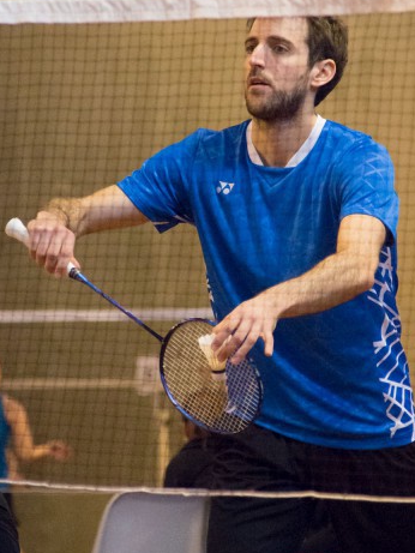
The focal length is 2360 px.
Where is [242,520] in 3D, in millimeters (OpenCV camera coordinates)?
(89, 614, 5954)

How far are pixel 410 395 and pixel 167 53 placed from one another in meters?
9.99

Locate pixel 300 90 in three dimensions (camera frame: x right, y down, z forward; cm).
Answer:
(26, -52, 654)

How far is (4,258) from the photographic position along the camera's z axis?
53.5ft

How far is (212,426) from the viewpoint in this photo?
20.4 feet

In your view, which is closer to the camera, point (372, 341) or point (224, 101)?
point (372, 341)

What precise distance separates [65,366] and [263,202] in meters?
10.0

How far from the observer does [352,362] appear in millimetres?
6185

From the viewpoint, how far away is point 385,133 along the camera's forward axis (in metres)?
15.0

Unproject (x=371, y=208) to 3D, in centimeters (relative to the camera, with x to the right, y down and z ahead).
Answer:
(41, -17, 596)

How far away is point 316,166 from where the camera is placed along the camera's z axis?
6282mm

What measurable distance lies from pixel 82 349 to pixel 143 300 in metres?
0.54

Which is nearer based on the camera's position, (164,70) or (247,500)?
(247,500)

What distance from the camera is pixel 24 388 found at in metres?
15.8

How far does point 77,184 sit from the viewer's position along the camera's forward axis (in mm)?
16070

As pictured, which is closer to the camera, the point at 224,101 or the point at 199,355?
the point at 199,355

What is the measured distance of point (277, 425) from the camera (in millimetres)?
6136

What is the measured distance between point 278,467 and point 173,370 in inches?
23.5

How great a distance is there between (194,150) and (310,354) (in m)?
0.77

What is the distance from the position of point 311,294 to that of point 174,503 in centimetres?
283

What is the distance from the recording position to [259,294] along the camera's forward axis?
18.9ft
